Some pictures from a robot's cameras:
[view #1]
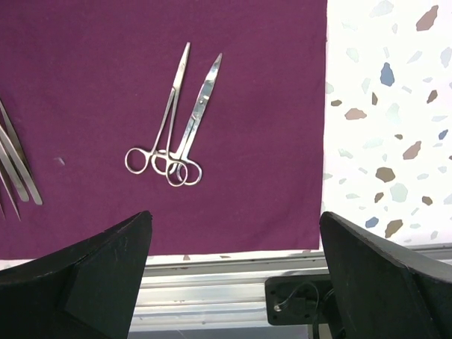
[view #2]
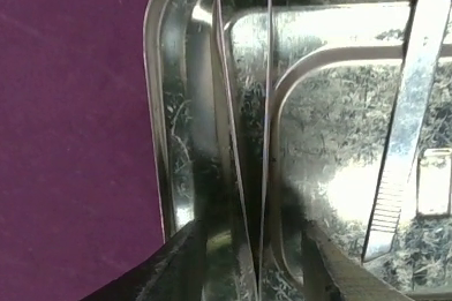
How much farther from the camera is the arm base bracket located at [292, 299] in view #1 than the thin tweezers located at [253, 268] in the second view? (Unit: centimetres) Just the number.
19.7
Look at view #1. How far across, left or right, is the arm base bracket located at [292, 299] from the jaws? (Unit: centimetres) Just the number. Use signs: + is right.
6.8
